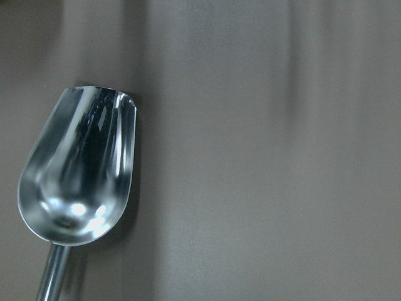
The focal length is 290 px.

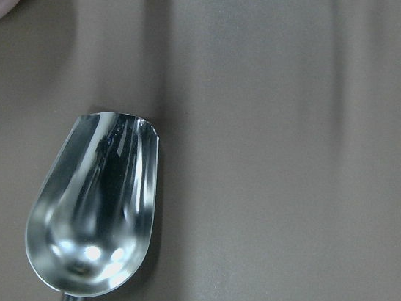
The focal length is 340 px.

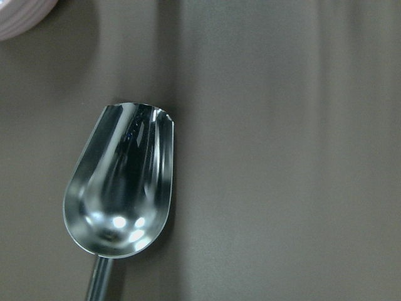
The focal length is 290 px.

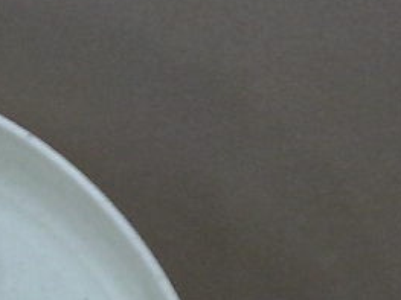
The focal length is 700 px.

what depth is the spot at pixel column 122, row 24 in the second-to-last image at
The depth is 29.8 cm.
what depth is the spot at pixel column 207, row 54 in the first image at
Roughly 28.9 cm.
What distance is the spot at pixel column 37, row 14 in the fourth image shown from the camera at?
About 16.9 cm from the camera.
